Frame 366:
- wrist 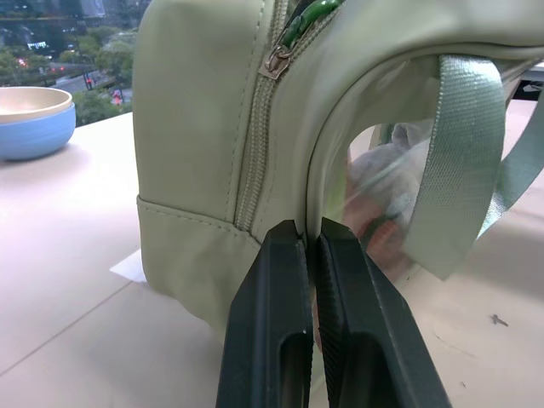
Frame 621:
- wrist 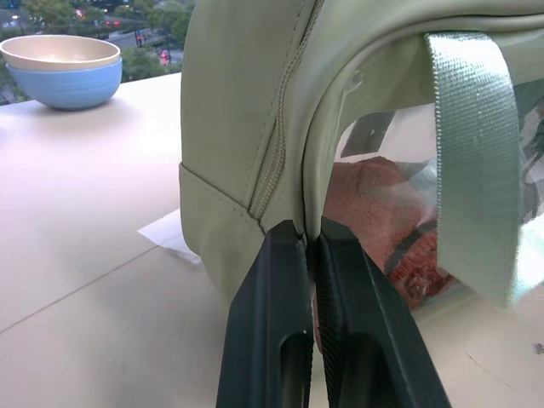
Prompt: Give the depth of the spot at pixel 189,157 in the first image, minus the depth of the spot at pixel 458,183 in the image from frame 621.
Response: 1.8 inches

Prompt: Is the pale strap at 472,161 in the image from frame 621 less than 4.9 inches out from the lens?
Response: yes

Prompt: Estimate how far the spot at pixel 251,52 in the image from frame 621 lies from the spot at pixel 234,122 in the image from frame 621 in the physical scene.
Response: 1.0 inches

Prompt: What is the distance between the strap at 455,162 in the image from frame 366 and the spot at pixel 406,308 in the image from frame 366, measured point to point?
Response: 1.6 inches

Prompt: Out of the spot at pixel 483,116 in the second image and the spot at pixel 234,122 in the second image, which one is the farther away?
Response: the spot at pixel 234,122 in the second image

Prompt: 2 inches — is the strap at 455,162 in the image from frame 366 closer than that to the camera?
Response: no

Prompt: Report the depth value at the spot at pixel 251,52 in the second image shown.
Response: 4.4 inches

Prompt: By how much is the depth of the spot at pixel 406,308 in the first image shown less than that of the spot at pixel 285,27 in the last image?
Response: 1.3 inches

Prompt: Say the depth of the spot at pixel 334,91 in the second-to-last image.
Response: 3.1 inches

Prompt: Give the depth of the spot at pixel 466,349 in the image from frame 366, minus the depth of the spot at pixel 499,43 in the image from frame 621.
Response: 3.6 inches

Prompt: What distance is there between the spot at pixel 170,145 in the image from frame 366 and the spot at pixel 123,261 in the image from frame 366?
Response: 6.4 inches

